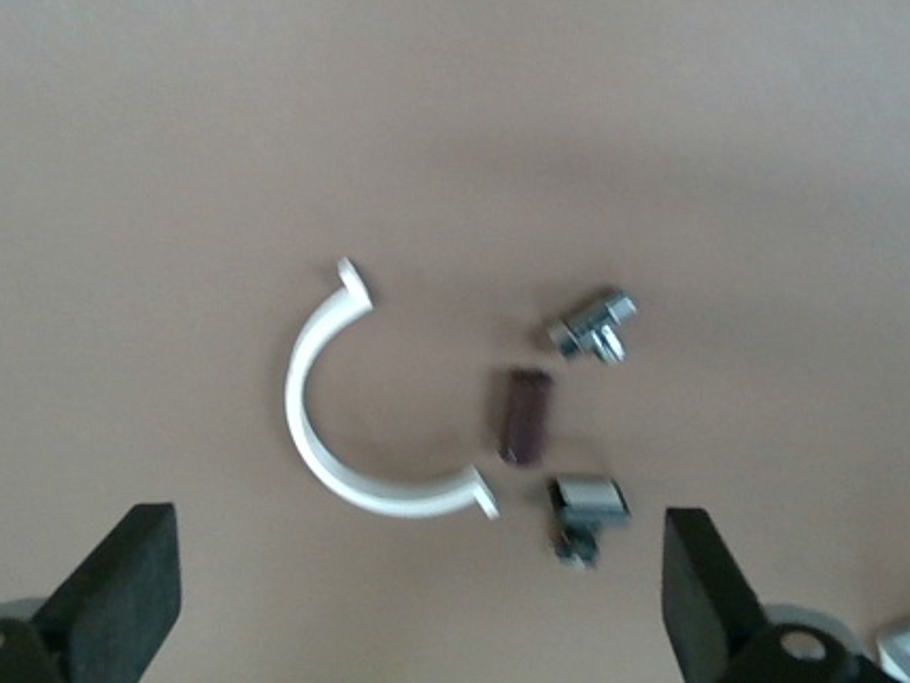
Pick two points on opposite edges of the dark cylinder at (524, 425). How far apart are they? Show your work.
True size: about 6.6 cm
Endpoints: (519, 465), (533, 368)
Size in pixels = sqrt((533 - 519)^2 + (465 - 368)^2) = 98 px
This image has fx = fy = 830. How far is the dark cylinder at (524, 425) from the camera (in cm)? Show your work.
Depth = focal length * true size / size in pixels = 830 * 6.6 / 98 = 55.9 cm
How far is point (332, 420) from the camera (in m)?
0.56
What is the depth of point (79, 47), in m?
0.48
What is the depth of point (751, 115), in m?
0.54
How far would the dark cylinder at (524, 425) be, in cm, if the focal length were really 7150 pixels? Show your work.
Depth = focal length * true size / size in pixels = 7150 * 6.6 / 98 = 481.5 cm
